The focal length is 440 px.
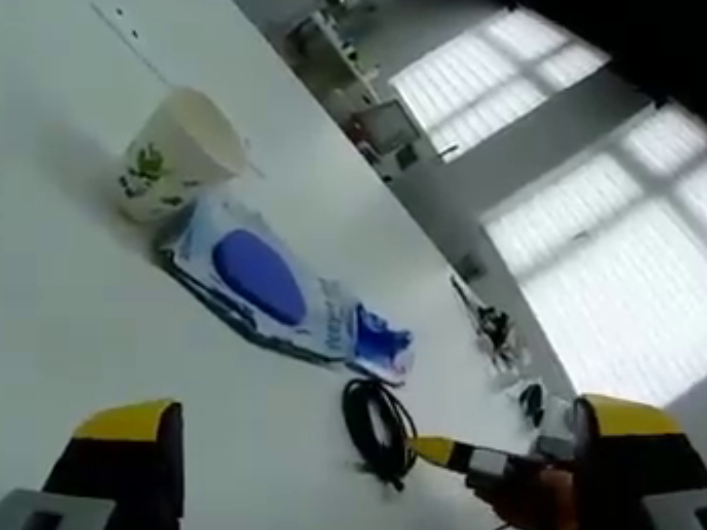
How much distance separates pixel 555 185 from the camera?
2.675 meters

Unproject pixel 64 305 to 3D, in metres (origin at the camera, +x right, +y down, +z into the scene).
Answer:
(-0.150, 0.025, 0.189)

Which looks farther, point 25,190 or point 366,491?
point 366,491

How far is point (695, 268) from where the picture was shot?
1872 millimetres

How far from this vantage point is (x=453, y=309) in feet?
3.813

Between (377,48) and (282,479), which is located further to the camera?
(377,48)

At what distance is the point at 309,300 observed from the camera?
417 mm

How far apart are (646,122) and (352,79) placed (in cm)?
234.6

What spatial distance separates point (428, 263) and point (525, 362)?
2.644ft

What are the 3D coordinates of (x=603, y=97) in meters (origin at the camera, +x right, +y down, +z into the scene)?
(1.908, -1.242, 2.736)

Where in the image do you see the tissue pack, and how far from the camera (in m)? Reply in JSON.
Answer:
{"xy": [377, 337], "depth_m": 0.503}

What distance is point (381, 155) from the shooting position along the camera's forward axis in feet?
10.009

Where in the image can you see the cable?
(377,432)

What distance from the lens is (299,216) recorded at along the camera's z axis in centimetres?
55.1

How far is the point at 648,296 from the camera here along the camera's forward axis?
199.5cm

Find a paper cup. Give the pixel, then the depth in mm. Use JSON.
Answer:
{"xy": [177, 155], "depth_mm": 238}

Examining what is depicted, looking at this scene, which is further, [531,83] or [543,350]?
[531,83]

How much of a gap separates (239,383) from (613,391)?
7.252 feet

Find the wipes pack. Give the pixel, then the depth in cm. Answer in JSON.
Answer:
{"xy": [253, 278], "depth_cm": 35.4}

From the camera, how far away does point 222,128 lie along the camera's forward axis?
276mm

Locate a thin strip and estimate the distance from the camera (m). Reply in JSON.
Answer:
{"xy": [130, 44], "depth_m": 0.363}

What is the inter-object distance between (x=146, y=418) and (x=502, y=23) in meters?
4.875
